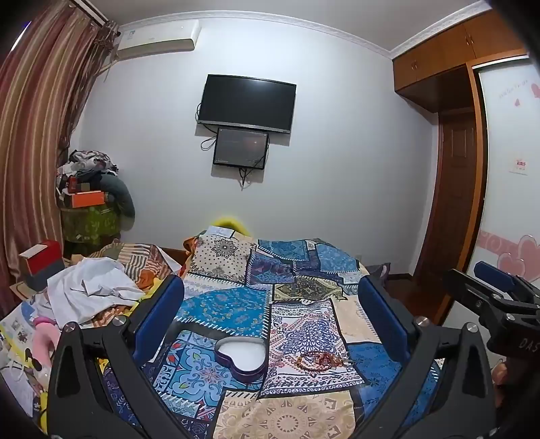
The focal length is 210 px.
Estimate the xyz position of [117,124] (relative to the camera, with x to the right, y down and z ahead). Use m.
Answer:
(-1.394, -0.850, 1.364)

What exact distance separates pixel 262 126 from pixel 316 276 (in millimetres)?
1194

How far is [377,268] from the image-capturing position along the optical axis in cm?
166.4

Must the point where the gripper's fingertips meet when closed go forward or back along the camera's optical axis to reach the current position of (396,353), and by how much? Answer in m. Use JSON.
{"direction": "back", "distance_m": 0.067}

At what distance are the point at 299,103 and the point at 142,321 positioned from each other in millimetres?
1794

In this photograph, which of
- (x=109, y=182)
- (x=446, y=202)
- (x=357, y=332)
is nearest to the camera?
(x=357, y=332)

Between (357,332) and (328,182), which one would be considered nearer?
(357,332)

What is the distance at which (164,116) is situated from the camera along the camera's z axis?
142.5 cm

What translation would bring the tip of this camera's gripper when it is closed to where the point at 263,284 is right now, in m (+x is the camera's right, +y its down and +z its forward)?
(-0.023, 0.192, 0.551)

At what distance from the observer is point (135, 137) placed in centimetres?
142.3

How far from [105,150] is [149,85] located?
28.14 inches

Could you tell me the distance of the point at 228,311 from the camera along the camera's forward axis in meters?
0.47

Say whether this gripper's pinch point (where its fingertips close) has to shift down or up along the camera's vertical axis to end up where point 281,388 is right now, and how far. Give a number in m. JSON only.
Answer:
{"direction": "down", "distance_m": 0.217}

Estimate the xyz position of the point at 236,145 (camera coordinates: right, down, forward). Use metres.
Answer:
(-0.260, -0.542, 1.483)

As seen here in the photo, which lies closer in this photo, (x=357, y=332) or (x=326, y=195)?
(x=357, y=332)

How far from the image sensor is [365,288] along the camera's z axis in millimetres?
101

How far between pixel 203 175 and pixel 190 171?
0.383 feet

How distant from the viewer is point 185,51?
1.30m

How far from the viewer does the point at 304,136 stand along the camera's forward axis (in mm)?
1597

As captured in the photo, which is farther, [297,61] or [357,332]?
[297,61]

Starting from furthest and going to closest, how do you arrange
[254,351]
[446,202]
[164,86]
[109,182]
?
[446,202]
[164,86]
[109,182]
[254,351]

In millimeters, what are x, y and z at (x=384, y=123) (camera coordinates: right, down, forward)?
(1107, -917, 1639)

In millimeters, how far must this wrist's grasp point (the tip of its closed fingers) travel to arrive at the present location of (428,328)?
98

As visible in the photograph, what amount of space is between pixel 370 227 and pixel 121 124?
253.5cm

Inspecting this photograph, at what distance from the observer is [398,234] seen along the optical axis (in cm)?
190.6

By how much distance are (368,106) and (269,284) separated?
181.4 cm

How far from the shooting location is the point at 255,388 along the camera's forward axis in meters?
0.26
